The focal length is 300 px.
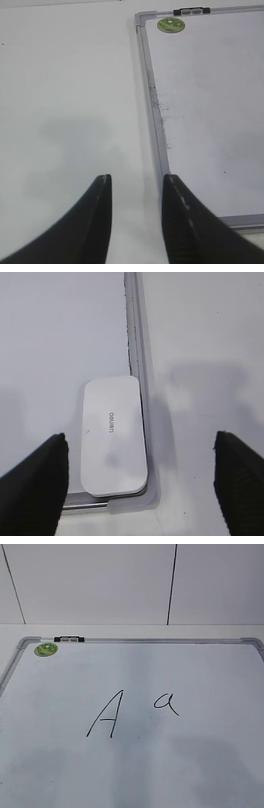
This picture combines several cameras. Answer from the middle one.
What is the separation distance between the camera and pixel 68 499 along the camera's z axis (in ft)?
0.958

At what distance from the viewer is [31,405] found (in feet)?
1.197

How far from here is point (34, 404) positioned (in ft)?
1.200

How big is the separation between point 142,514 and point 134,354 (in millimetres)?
198

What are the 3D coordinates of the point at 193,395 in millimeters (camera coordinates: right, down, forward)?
(74, -10, 360)

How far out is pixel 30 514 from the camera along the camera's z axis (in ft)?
0.287

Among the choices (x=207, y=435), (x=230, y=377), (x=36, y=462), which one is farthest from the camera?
(x=230, y=377)

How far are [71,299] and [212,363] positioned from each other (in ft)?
0.794

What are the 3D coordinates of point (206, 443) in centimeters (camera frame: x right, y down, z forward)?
(8.1, 4.3, 32.7)

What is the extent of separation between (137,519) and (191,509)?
0.171 ft

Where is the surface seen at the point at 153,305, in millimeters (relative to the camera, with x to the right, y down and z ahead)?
(33, -151, 453)

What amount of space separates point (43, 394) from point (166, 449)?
16.5 centimetres

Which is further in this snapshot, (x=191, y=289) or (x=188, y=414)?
(x=191, y=289)

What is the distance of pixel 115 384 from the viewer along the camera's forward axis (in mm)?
341

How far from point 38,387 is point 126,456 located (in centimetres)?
16.5

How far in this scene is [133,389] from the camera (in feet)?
1.086

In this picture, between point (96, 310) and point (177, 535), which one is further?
point (96, 310)

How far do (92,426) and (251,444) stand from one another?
0.170 m

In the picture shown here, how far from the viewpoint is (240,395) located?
35.6 centimetres

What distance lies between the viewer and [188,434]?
334 mm

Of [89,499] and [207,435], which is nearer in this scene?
[89,499]

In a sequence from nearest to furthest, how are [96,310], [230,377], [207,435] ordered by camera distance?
[207,435], [230,377], [96,310]

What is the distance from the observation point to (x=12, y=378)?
39.0cm
